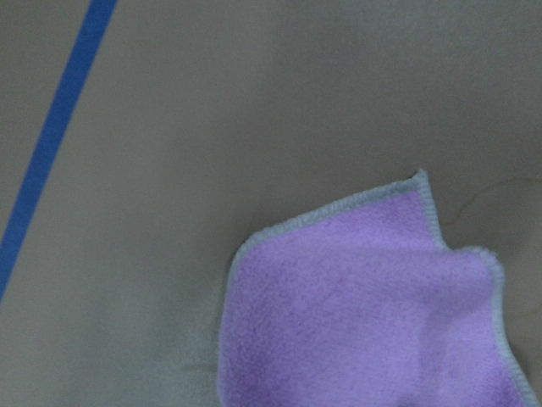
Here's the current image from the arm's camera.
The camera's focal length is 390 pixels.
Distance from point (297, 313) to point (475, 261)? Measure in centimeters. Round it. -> Estimated: 7 centimeters.
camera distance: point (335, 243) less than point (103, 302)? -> yes
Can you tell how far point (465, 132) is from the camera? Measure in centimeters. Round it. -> 15 centimeters.
